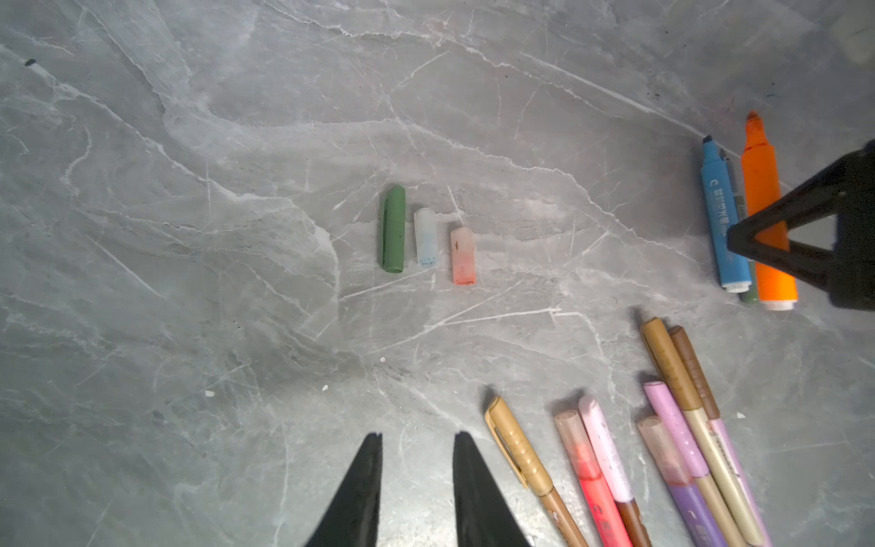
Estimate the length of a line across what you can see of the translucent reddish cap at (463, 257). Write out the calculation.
Actual size ≈ 3.8 cm
Edge pixels: (461, 227), (465, 285)
Size in the image = √((465 - 461)² + (285 - 227)²) = 58 px
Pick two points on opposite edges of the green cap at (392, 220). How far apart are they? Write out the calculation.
Actual size ≈ 5.8 cm
Edge pixels: (391, 272), (394, 186)
Size in the image = √((394 - 391)² + (272 - 186)²) = 86 px
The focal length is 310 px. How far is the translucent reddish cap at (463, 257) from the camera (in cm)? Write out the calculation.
Distance from the camera = focal length × actual size / size in the image = 310 × 3.8 / 58 = 20.3 cm
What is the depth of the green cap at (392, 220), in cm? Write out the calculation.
Distance from the camera = focal length × actual size / size in the image = 310 × 5.8 / 86 = 20.9 cm
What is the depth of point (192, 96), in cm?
23.1
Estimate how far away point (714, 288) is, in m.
0.236
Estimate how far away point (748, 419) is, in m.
0.217
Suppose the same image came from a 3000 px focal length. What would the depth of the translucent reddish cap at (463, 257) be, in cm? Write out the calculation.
Distance from the camera = focal length × actual size / size in the image = 3000 × 3.8 / 58 = 196.6 cm
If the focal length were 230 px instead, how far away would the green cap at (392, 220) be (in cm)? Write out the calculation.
Distance from the camera = focal length × actual size / size in the image = 230 × 5.8 / 86 = 15.5 cm
